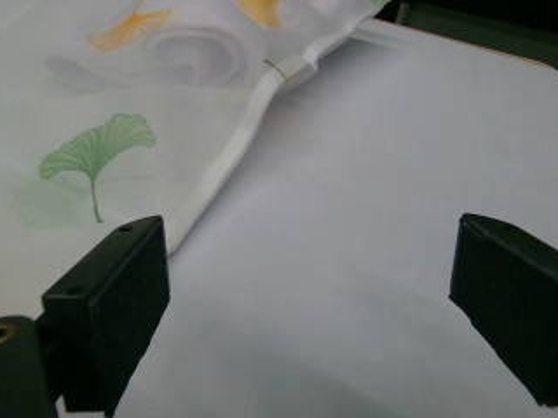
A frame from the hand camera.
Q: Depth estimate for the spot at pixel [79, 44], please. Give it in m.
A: 0.224 metres.
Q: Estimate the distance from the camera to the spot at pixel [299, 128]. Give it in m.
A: 0.240 metres.
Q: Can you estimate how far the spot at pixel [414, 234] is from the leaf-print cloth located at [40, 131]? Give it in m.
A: 0.189 metres.
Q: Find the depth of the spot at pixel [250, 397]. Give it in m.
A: 0.124 metres.
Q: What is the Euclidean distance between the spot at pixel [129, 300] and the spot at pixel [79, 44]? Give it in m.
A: 0.209 metres.
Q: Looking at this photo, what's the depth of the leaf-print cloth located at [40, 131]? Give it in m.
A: 0.184 metres.
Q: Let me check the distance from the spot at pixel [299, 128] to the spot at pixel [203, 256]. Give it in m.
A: 0.115 metres.
